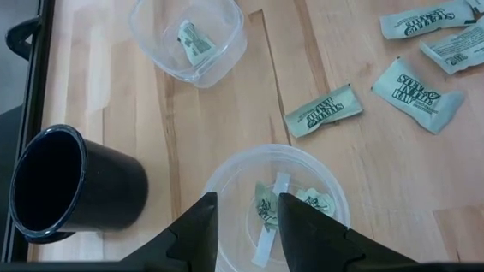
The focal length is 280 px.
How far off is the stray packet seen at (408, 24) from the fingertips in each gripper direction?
144 millimetres right, then 81 millimetres up, then 158 millimetres forward
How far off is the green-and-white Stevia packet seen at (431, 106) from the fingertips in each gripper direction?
145 millimetres right, then 20 millimetres up, then 109 millimetres forward
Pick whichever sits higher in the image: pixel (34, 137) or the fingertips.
pixel (34, 137)
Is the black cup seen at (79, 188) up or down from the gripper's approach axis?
down
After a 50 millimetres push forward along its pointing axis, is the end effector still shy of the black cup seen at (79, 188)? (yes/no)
yes
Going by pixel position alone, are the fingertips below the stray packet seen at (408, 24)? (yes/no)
yes
